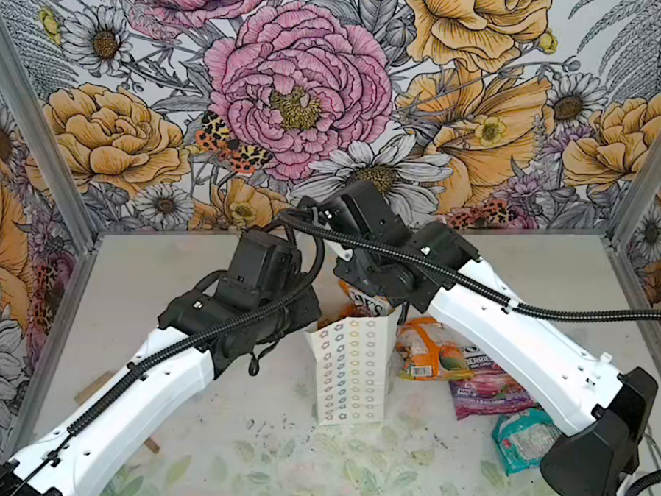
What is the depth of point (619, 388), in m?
0.499
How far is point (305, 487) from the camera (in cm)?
88.2
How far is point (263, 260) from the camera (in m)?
0.588
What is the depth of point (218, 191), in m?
1.187
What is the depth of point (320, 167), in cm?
113.6
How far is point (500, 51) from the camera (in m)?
0.963
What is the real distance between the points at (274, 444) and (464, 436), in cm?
31.7
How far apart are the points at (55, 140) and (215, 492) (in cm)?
73.2
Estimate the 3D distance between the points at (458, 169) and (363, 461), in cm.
61.3
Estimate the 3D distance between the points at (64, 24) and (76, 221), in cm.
42.3
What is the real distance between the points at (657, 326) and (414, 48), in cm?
74.1
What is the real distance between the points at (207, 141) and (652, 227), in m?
0.926
